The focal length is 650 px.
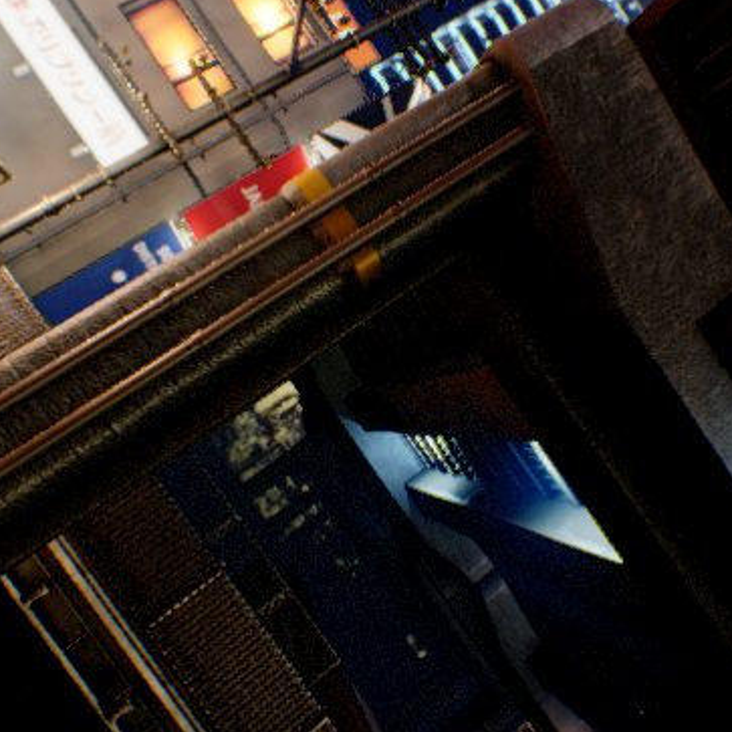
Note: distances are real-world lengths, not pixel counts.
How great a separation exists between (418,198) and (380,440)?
26.6 m

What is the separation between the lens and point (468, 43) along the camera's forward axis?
5174cm

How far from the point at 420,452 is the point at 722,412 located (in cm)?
2463

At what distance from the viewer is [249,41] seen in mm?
19326

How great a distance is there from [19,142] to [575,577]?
19.6 m

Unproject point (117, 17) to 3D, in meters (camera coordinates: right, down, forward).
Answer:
(-7.15, -10.11, 18.63)

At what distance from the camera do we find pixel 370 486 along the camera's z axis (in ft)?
113

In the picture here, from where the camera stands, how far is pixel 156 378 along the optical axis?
6.69 m

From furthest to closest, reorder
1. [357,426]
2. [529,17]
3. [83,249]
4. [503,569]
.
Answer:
1. [529,17]
2. [503,569]
3. [357,426]
4. [83,249]

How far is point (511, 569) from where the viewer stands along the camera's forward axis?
117ft

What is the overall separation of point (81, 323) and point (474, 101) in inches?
209

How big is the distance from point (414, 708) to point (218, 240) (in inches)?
2824

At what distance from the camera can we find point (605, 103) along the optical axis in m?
7.68

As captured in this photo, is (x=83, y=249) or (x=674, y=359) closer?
(x=674, y=359)

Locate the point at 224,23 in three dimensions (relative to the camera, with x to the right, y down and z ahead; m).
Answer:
(-4.21, -10.31, 19.23)

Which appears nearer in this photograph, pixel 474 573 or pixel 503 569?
pixel 474 573

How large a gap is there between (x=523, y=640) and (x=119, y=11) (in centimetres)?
3286

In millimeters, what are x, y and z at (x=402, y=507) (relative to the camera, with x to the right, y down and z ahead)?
(1921, 7217, 33314)

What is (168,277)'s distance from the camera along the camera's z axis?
7.13 metres

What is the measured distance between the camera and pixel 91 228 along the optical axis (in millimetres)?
18023

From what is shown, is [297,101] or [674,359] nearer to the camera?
[674,359]

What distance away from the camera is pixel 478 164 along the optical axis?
7579mm

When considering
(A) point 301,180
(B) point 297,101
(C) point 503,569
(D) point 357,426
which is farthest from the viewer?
(C) point 503,569
